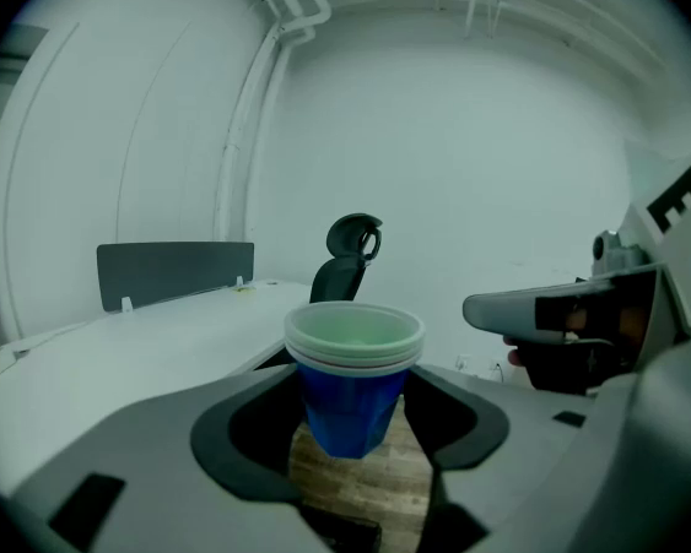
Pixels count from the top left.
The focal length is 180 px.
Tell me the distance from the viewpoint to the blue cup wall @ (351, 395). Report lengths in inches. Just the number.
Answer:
2.7
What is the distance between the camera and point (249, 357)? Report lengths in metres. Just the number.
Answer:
0.414
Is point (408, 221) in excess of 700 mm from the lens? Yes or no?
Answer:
yes
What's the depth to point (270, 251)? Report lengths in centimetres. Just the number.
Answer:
133.9
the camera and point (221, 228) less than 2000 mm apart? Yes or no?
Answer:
yes
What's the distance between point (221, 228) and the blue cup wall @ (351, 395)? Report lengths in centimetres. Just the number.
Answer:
110.0
